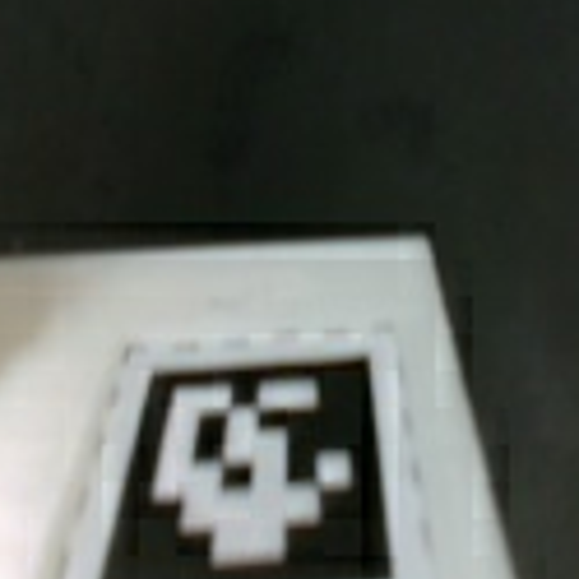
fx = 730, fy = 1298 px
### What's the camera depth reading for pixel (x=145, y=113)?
13.2 cm.

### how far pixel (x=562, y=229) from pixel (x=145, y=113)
7.9 cm.

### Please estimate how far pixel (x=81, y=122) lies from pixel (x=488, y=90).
7.4 cm.

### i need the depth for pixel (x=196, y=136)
13.3 cm.

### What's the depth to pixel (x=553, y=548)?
14.9 cm.

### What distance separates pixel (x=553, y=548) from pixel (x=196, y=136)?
8.6 cm.

